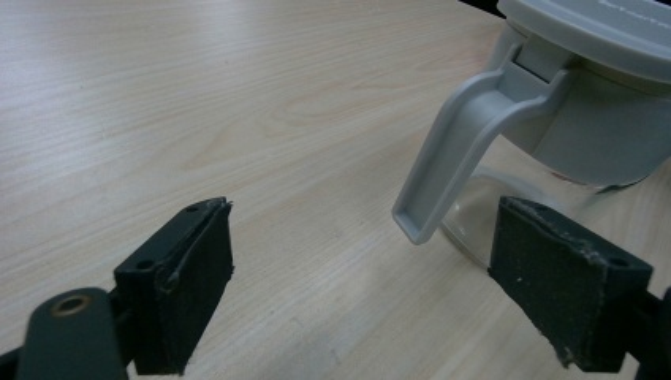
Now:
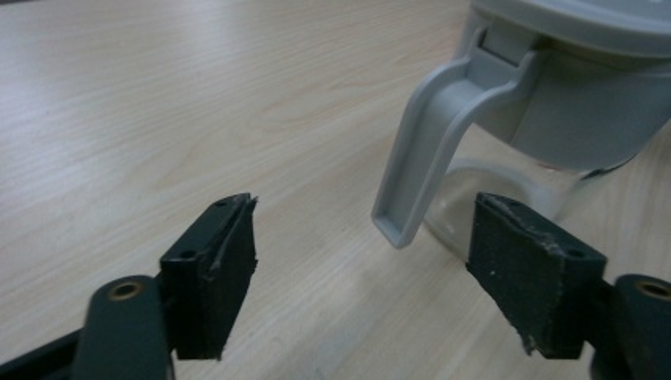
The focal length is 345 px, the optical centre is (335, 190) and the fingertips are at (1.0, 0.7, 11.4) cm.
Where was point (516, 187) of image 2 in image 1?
[530, 196]
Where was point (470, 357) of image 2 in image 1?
[476, 351]
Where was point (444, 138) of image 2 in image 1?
[473, 144]
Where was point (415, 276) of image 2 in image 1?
[427, 272]
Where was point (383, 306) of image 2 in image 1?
[396, 298]
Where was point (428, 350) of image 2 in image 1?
[436, 342]
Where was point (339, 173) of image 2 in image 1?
[359, 169]
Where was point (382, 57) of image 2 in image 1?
[404, 62]
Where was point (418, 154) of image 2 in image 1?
[445, 155]
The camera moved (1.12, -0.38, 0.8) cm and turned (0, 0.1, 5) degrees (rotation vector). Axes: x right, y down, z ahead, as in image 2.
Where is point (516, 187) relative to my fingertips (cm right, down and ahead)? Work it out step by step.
Same point in image 1: (530, 196)
Lens distortion: small, but the parallax is too slight for a reliable depth
Estimated depth ≈ 21.4 cm
Right of the camera = (x − centre x) × depth / focal length = (516 − 335) × 21.4 / 345 = 11.2 cm
Down from the camera = (y − centre y) × depth / focal length = (187 − 190) × 21.4 / 345 = -0.2 cm
From the fingertips = (right, down, depth) − fingertips = (11.2, -0.2, 21.4) − (1.0, 0.7, 11.4) = (10.2, -0.9, 10.0) cm
If I closed now, would that point be between the fingertips? no
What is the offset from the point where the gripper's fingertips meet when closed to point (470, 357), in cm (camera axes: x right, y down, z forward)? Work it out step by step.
Same point in image 1: (476, 351)
Lens distortion: small
With the camera's turn undone = (476, 351) rotated by (0, -0.1, -5) degrees = (489, 338)
Shift in x = 489 − 470 = 19 px
Pixels from centre = 489 − 335 = 154 px
Depth = (focal length × move right − pixels from centre × move ahead) / shift = (345 × 1.12 − 154 × 0.8) / 19 = (386.4 − 123.2) / 19 = 263.2 / 19 = 13.9 cm
Right of the camera = (x − centre x) × depth / focal length = (470 − 335) × 13.9 / 345 = 5.4 cm
Down from the camera = (y − centre y) × depth / focal length = (357 − 190) × 13.9 / 345 = 6.7 cm
From the fingertips = (right, down, depth) − fingertips = (5.4, 6.7, 13.9) − (1.0, 0.7, 11.4) = (4.4, 6.0, 2.5) cm
If I closed now, would that point be between the fingertips? no
